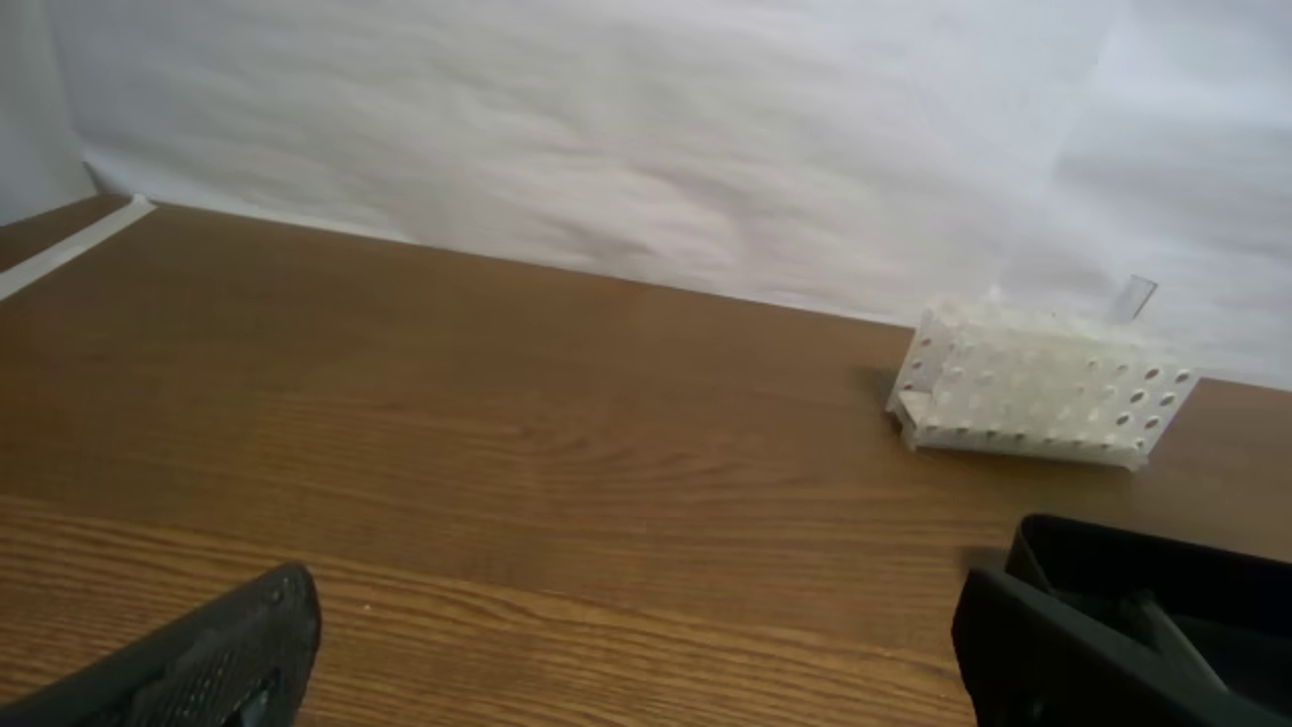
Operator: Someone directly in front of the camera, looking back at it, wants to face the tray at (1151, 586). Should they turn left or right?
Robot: left
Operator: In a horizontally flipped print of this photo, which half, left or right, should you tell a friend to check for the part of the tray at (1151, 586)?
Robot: left
